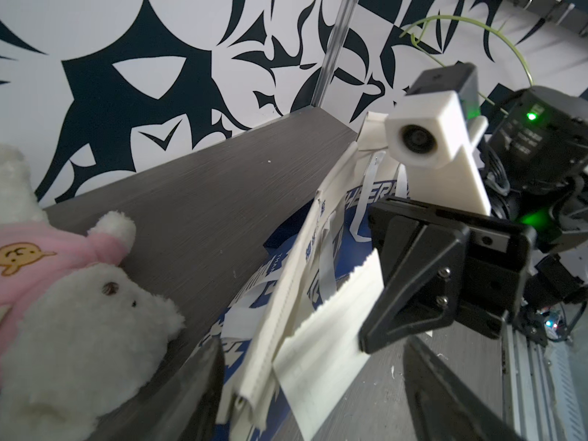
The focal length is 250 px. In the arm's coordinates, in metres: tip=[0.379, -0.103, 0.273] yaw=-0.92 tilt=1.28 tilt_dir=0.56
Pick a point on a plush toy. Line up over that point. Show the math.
Plush toy: pixel (61, 334)
Where the gripper would land: (303, 359)
Gap right in the picture: about -0.155 m
Gap up in the picture: about 0.042 m
Picture right, in the arm's axes = (cos(yaw), sin(yaw)) = (cos(-0.92), sin(-0.92)) = (0.606, -0.796)
Picture up, in the arm's axes = (-sin(yaw), cos(yaw)) = (0.796, 0.606)
Move = gap right * picture right + gap up * picture up = -0.155 * (0.606, -0.796) + 0.042 * (0.796, 0.606) = (-0.060, 0.149) m
Goal = tip + move = (0.379, -0.103) + (-0.060, 0.149) = (0.319, 0.046) m
Distance to move = sqrt((-0.060)^2 + 0.149^2) = 0.161 m
Already lined up (within 0.02 m)? 0.161 >= 0.02, so no
